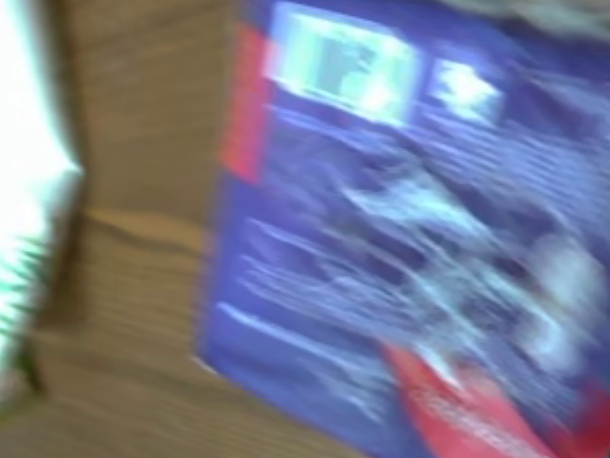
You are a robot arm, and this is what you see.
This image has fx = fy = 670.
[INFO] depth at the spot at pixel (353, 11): 6 in
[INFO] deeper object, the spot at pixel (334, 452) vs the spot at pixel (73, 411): The spot at pixel (73, 411)
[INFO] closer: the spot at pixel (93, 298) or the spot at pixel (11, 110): The spot at pixel (11, 110)
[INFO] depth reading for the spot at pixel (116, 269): 12 in
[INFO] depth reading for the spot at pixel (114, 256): 11 in
